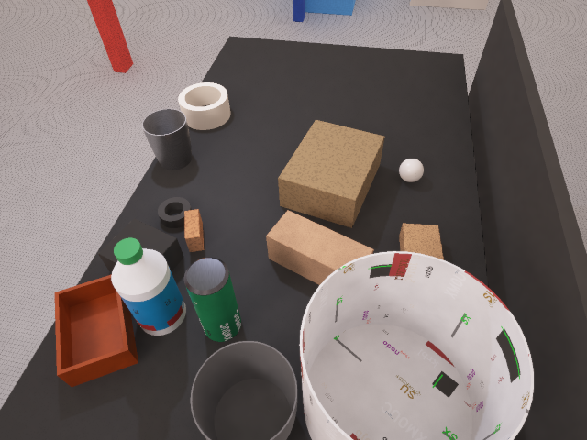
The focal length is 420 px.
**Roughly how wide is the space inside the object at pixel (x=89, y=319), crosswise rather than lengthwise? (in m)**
0.08

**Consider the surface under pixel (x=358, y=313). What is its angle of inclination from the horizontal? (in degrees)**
89

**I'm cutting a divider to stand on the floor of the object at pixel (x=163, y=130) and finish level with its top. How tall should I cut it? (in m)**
0.08

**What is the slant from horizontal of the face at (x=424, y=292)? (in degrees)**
89

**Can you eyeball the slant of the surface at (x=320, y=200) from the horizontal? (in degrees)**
90

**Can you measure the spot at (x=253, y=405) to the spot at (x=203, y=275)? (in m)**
0.18

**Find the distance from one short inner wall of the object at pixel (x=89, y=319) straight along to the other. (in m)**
0.11

